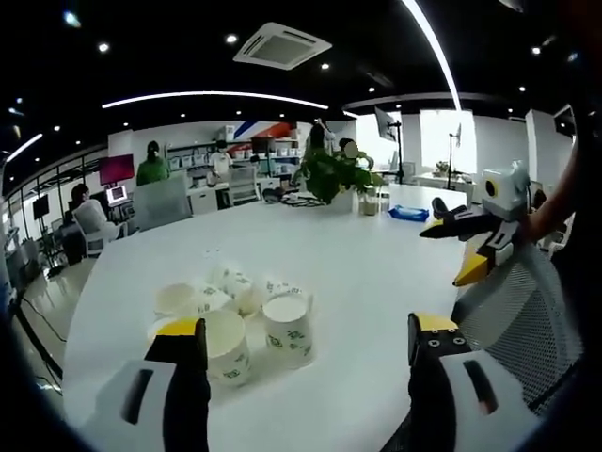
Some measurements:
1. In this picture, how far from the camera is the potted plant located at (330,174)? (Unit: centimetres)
77.5 centimetres
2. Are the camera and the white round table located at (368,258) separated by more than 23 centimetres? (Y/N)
Y
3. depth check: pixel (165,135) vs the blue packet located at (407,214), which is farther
Pixel (165,135)
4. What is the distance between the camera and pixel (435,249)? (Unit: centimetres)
48.0 centimetres
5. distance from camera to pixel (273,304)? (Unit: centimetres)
21.4 centimetres
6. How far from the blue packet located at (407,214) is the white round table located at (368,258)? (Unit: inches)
15.5 inches
